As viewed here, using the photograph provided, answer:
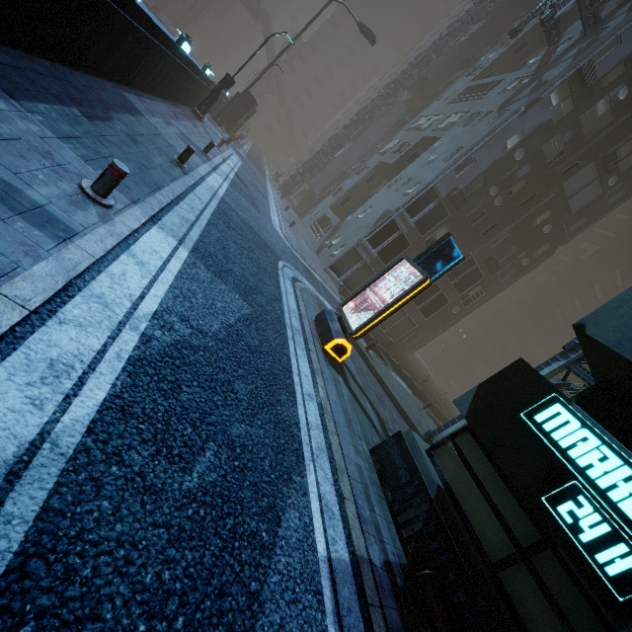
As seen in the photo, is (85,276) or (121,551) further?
(85,276)

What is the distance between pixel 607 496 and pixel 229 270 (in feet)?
23.5

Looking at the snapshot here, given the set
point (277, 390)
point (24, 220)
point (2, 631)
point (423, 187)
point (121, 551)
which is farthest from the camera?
point (423, 187)

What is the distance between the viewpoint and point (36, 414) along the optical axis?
7.22 feet

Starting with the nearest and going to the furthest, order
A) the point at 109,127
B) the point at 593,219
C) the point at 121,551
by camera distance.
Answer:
the point at 121,551 → the point at 109,127 → the point at 593,219

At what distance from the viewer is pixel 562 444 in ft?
15.0

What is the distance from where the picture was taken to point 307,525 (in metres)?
3.71

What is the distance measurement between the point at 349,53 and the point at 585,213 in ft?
230

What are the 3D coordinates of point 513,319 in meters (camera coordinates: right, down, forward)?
(29.36, 0.52, 47.09)

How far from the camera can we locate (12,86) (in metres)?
4.66

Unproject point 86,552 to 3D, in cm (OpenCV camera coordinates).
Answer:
(-141, 145, 194)

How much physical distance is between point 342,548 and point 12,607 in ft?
11.1

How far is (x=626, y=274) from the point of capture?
148ft

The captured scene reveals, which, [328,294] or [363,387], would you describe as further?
[328,294]

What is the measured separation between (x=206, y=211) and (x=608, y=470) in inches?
366

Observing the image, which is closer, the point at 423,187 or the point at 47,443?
the point at 47,443

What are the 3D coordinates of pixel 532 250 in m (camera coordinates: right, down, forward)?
(16.83, -5.10, 24.53)

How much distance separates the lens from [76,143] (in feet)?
16.8

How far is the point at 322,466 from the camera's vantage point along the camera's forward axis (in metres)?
4.84

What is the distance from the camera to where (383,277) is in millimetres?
9688

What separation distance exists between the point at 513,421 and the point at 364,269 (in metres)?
17.1

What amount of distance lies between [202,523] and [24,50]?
8.36 metres

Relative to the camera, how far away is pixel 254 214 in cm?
1370
